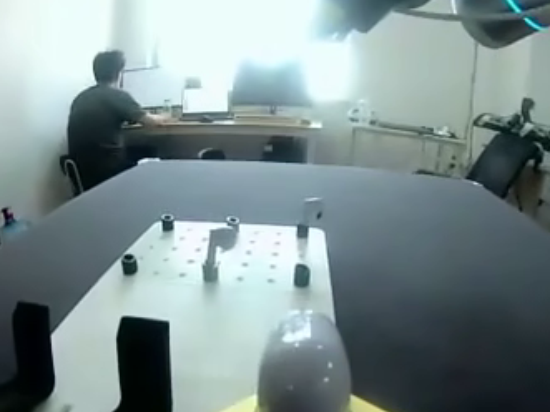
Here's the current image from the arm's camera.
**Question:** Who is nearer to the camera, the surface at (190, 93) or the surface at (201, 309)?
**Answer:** surface at (201, 309)

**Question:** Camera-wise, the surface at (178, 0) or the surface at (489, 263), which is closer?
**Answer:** surface at (489, 263)

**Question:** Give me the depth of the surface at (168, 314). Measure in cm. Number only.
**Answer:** 18.5

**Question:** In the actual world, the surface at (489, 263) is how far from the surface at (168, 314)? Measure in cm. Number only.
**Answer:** 27.2

